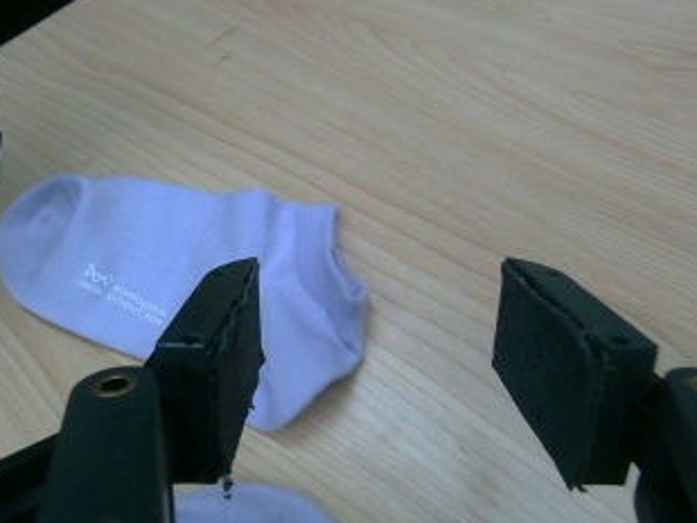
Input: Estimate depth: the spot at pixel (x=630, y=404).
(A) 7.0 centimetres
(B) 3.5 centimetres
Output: (A)
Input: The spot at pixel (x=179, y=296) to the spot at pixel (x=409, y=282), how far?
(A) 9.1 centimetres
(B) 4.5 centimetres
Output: (A)
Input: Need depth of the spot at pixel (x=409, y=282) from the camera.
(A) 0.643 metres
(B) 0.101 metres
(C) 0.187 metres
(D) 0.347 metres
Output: (C)
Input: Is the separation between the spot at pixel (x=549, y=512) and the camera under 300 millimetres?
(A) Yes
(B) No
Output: (A)
